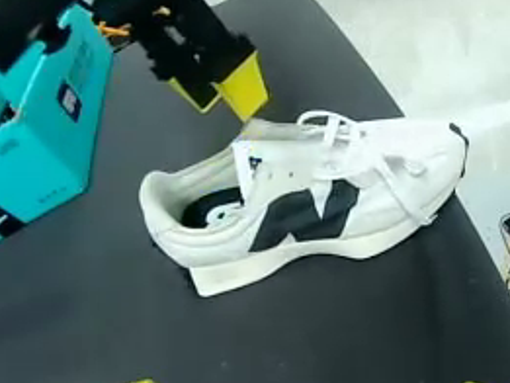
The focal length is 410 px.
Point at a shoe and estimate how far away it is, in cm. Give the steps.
Pixel: (313, 196)
Edges: (292, 123), (323, 254)
Span in the image = sqrt((323 - 292)**2 + (254 - 123)**2) = 135 px
Physical span ~ 11.6 cm
Depth = focal length * physical span / span in the image = 410 * 11.6 / 135 = 35.2 cm
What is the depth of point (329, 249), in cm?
36.3
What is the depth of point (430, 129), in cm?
34.3
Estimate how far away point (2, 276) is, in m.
0.488
